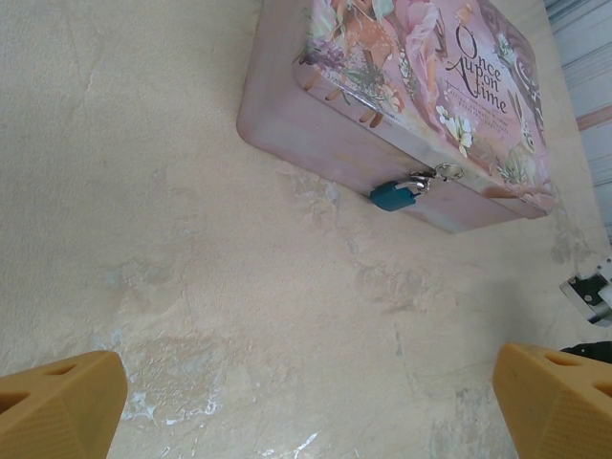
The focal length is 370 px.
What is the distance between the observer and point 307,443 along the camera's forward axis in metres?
0.225

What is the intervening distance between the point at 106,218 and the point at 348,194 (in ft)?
0.559

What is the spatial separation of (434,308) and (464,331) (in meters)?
0.044

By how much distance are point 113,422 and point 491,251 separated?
38.8 centimetres

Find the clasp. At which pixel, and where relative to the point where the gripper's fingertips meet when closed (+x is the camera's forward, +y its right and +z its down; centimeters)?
(444,171), offset (14.7, 9.1, -7.0)

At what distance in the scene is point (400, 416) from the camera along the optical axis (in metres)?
0.271

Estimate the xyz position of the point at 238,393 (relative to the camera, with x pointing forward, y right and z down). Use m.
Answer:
(0.209, -0.036, 0.094)

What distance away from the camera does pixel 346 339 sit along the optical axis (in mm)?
259

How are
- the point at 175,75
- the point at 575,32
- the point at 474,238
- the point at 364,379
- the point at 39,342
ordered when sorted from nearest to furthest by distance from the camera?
the point at 39,342
the point at 175,75
the point at 364,379
the point at 474,238
the point at 575,32

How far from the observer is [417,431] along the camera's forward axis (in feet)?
0.910

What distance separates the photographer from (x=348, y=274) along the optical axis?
10.73 inches

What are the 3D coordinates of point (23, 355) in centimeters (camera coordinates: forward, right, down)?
(16.0, -12.1, 5.6)

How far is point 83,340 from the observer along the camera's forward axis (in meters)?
0.173

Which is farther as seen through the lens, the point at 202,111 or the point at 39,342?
the point at 202,111

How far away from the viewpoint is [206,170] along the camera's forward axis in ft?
0.747

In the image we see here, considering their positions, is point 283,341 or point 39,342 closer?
point 39,342

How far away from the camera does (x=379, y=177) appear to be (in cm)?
26.6

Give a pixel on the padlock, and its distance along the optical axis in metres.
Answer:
[392, 197], 0.273 metres

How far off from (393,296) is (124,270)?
0.196 metres
